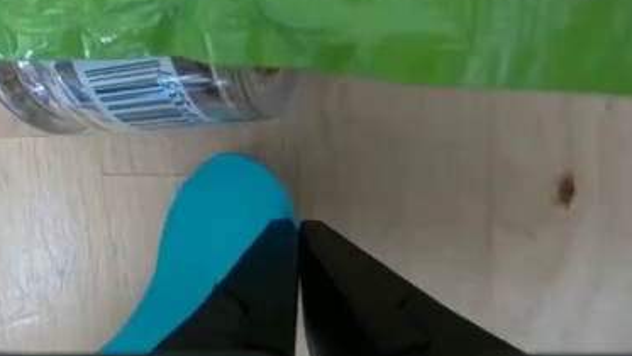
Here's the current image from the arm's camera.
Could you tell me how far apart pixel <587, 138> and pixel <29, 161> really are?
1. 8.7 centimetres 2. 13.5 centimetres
2
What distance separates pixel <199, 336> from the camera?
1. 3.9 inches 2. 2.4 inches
2
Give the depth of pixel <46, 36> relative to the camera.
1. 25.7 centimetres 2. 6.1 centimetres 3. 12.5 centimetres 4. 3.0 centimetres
2
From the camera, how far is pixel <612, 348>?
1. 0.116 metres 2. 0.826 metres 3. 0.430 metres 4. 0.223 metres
1
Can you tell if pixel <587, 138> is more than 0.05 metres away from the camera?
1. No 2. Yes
2
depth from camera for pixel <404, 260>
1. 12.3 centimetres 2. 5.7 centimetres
1
